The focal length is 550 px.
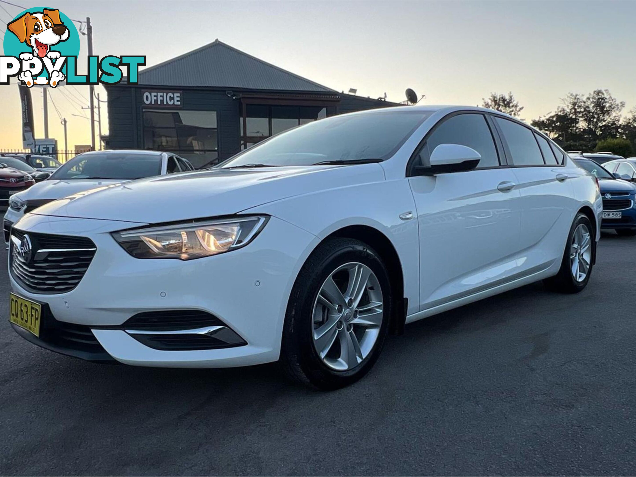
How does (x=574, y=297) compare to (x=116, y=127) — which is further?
(x=116, y=127)

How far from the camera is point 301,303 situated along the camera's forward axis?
2.51m

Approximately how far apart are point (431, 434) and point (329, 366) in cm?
59

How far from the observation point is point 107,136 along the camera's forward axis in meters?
20.0

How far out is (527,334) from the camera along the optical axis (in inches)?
147

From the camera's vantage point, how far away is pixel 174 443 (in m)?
2.29

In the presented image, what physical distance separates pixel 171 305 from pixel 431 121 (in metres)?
2.11

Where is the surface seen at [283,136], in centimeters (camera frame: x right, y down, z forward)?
(-27, -79, 421)

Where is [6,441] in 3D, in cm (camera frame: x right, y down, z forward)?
(-133, 87, 232)

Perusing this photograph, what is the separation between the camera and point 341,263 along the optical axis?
269 cm

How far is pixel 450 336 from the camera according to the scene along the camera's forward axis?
145 inches

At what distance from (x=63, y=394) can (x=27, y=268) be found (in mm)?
677

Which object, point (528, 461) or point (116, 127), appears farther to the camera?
point (116, 127)

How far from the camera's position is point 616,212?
9.34 meters

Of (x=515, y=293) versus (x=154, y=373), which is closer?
(x=154, y=373)

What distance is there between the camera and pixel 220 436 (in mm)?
2352

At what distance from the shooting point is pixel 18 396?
2762 millimetres

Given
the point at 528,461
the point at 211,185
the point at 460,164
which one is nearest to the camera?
the point at 528,461

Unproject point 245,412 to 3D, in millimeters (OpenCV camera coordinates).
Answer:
(-342, 817, 2558)

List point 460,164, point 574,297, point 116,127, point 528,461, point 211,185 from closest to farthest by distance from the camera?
1. point 528,461
2. point 211,185
3. point 460,164
4. point 574,297
5. point 116,127

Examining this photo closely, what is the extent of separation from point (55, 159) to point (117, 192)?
2378 centimetres

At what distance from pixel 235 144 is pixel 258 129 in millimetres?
1084

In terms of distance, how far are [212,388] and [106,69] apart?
59.9ft
